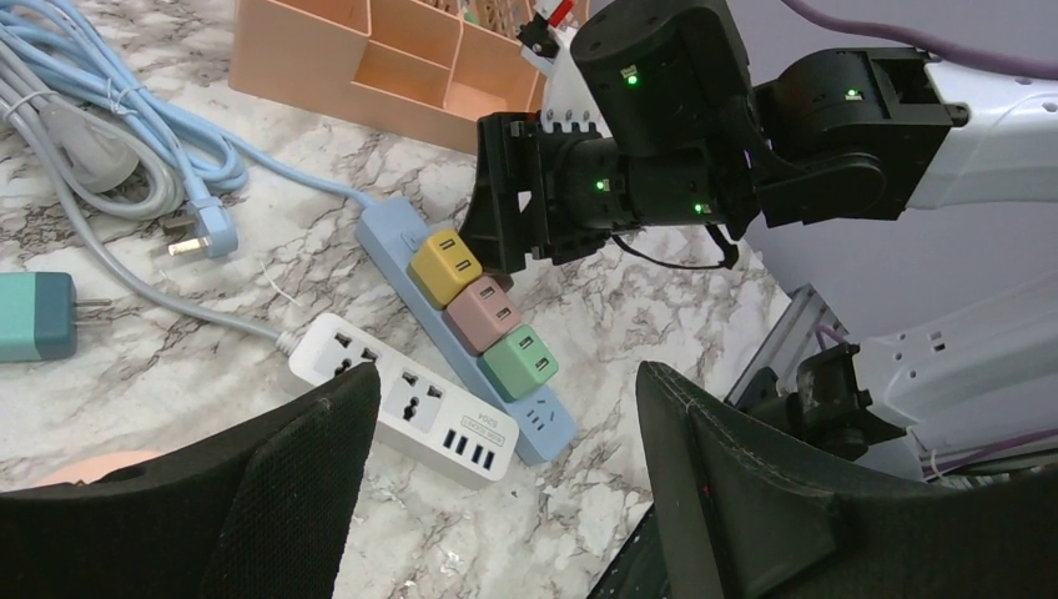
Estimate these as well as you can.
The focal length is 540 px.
(1) Scanning the image right to left, which of the pink charger at 483,317 or the teal plug at 38,293 would the arm reach last?
Solution: the teal plug
(2) From the camera's viewpoint, should the teal plug at 38,293 be moved left or right to close the sideways gap to the pink charger at 483,317?
Solution: right
